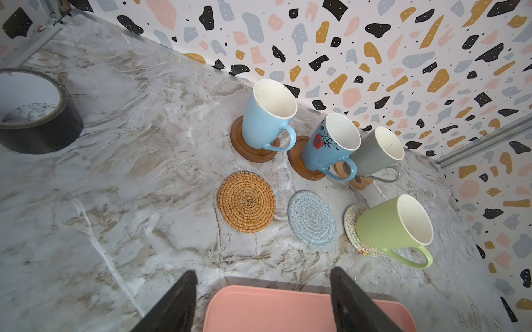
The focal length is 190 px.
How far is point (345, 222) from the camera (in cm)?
39.4
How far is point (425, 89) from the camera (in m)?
0.503
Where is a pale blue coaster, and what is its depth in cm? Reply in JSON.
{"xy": [311, 219], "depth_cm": 36.6}
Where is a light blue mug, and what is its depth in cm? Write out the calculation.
Location: (272, 105)
Opposite edges: (245, 111), (292, 117)
Size in pixels = sqrt((292 - 245)**2 + (117 - 111)**2) = 47 px
Physical size ~ 8.2 cm
Distance from the camera = focal length * physical size / size in pixels = 190 * 8.2 / 47 = 33.1 cm
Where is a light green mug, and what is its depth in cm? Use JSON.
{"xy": [394, 225], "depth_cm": 31.5}
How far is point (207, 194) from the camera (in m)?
0.315
